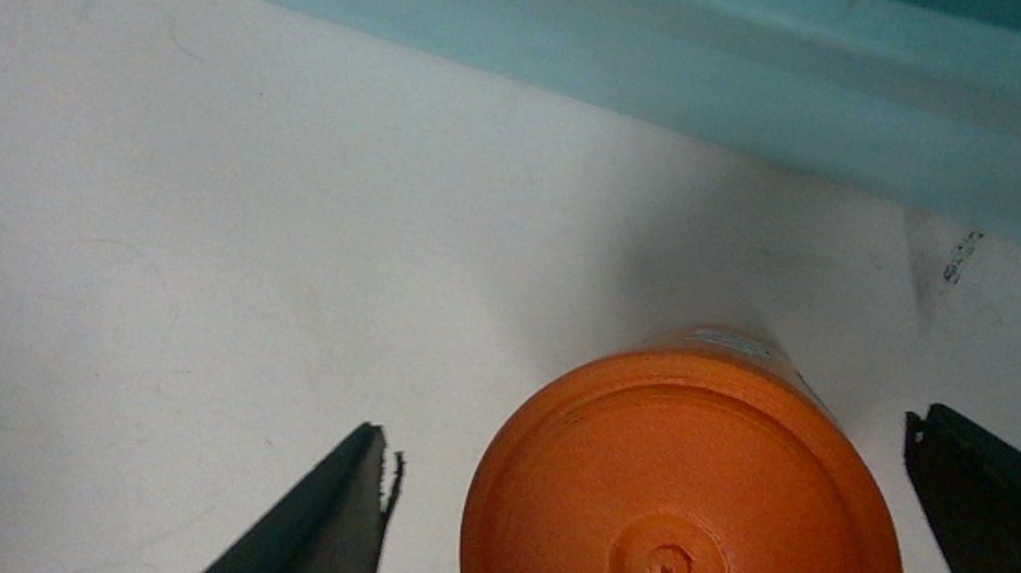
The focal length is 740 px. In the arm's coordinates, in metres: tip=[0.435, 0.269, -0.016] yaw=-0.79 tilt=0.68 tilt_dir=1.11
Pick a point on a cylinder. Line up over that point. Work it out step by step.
Cylinder: pixel (678, 553)
Spot straight below the gripper: (616, 430)
Error right in the image ~ 0.011 m
Error up in the image ~ -0.011 m
Image right, in the arm's axes = (cos(yaw), sin(yaw)) = (cos(-0.79), sin(-0.79)) = (0.704, -0.710)
Image up, in the arm's axes = (-sin(yaw), cos(yaw)) = (0.710, 0.704)
Move = error right * image right + error up * image up = 0.011 * (0.704, -0.710) + (-0.011) * (0.710, 0.704) = (0.000, -0.016) m
New position = tip + move = (0.435, 0.269) + (0.000, -0.016) = (0.435, 0.253) m
Length of the move = sqrt(0.000**2 + (-0.016)**2) = 0.016 m
Lined up before the move (within 0.02 m)? 0.016 < 0.02, so yes
